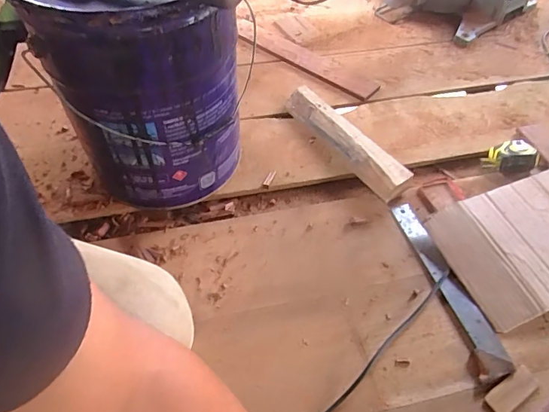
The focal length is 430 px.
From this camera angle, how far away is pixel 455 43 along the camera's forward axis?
1066mm

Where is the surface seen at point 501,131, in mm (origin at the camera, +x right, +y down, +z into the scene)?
(472, -156, 877)

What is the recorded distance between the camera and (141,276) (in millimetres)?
364

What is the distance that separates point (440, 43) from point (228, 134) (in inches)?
27.14

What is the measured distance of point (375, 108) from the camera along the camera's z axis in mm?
917

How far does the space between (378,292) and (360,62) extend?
0.590 m

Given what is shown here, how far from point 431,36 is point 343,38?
0.237 meters

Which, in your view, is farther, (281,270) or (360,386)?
(281,270)

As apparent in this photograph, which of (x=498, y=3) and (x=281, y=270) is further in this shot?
(x=498, y=3)

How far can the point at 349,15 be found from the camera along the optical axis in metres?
1.151

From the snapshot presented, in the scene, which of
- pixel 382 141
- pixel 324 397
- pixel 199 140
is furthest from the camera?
pixel 382 141

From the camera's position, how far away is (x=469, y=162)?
83.6 centimetres

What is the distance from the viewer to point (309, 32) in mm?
1098

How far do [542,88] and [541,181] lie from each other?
0.335 meters

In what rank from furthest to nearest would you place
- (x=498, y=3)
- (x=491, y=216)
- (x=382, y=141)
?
(x=498, y=3) > (x=382, y=141) > (x=491, y=216)

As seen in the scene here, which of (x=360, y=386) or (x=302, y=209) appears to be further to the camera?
(x=302, y=209)

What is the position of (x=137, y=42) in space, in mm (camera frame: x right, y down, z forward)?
(-160, -191, 495)

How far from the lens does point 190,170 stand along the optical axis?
0.697m

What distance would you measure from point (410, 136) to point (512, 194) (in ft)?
0.722

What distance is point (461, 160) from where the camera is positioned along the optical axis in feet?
2.752

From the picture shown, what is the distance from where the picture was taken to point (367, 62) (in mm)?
1022

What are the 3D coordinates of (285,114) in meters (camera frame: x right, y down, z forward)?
(0.024, -0.196, 0.902)

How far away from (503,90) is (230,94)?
665 millimetres
